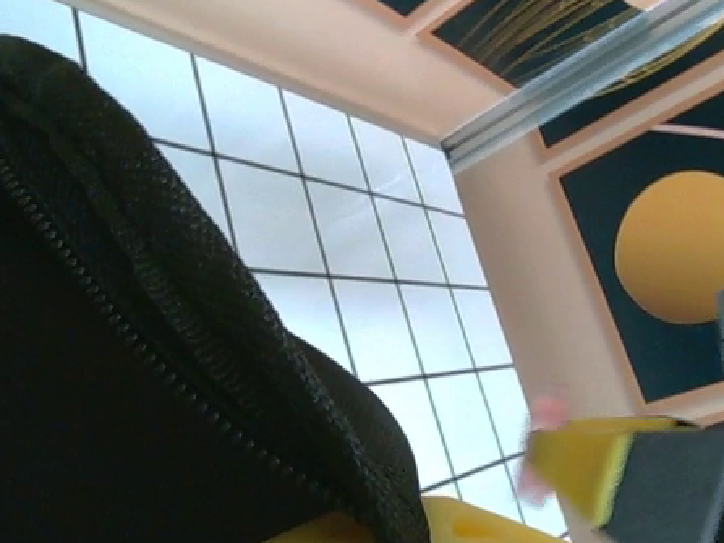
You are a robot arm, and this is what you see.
Let me know the depth of the spot at [601, 59]. Measure in centimeters.

78.2 cm

Distance from camera to the spot at [486, 302]: does it exceed 40 cm?

Yes

Between the spot at [486, 302] and the spot at [538, 145], how far is it? Measure in centimeters.

23.6 cm

Of the spot at [486, 378] and the spot at [538, 145], which has the smaller depth?

The spot at [486, 378]

